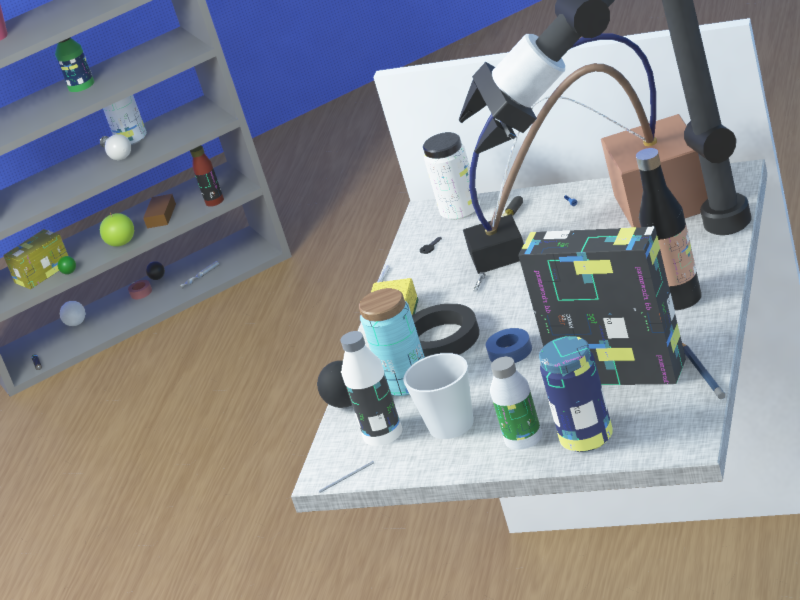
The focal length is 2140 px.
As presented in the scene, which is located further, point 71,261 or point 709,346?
point 71,261

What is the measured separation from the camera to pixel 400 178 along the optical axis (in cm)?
501.5

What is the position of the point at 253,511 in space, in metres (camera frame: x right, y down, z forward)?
(-0.276, 0.399, 4.036)

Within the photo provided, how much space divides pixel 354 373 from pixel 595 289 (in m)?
0.331

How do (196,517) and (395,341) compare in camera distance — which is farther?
(196,517)

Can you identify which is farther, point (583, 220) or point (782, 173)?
point (782, 173)

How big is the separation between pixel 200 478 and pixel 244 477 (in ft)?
0.315

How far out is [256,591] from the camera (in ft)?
12.550

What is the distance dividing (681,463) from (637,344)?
19.6cm

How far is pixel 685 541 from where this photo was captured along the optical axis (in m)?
3.631

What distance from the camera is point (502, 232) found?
10.313ft

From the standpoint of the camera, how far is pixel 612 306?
107.87 inches

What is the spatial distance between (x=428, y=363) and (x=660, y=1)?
9.300ft

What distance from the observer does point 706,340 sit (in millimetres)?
2845

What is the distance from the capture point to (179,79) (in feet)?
17.248

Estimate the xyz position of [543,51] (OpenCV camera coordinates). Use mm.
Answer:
(187, -323, 2786)

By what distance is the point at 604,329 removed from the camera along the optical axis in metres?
2.766
